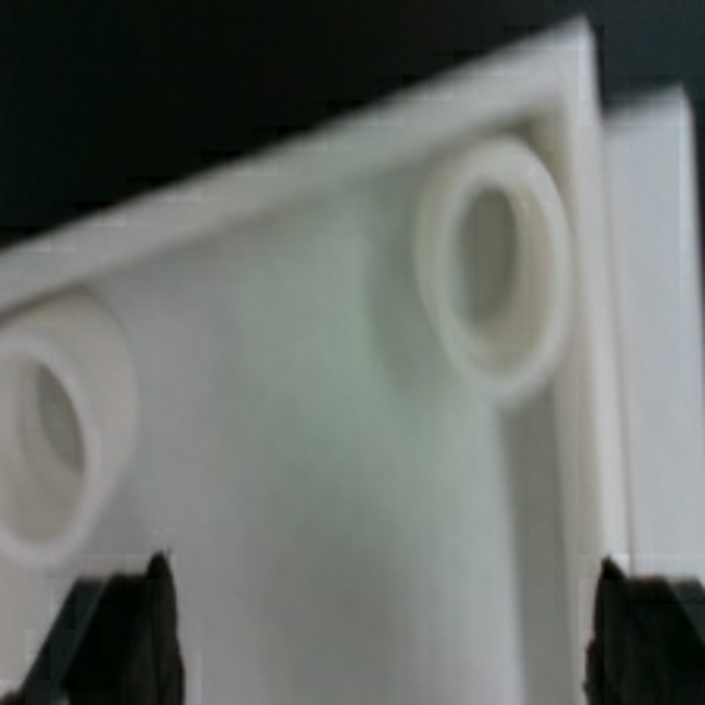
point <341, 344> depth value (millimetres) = 144
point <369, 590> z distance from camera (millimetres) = 153
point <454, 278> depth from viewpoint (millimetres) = 141
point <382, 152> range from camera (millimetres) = 138
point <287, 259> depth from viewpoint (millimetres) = 141
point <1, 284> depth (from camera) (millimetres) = 140
